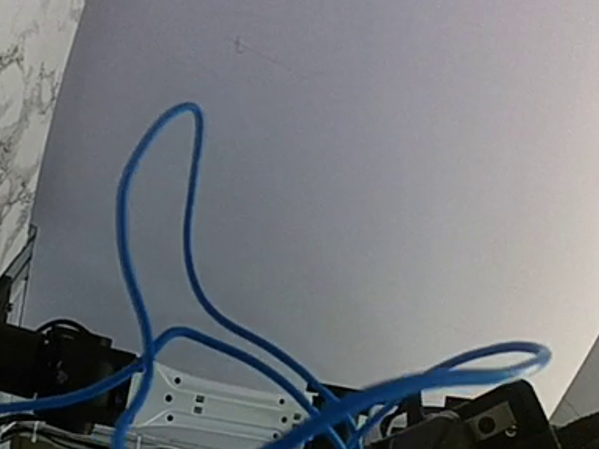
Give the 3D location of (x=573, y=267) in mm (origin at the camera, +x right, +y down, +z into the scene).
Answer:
(454, 63, 791)

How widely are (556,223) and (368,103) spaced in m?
0.364

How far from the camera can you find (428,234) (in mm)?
711

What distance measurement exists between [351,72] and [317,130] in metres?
0.082

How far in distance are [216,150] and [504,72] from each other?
39.6cm

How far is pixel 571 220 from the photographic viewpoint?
0.759m

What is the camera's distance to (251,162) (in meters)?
0.630

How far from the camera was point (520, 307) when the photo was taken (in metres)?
0.791

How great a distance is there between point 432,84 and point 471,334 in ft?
1.279

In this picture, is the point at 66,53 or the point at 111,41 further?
the point at 111,41

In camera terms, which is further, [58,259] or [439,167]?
[439,167]

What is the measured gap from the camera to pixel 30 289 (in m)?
0.614

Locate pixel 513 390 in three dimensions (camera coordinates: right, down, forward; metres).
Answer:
(0.072, 0.054, 0.159)

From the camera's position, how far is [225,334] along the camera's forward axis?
691 mm

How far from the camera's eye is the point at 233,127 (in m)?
0.611

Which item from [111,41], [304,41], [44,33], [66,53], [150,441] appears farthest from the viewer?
[150,441]

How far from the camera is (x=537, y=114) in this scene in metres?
0.690
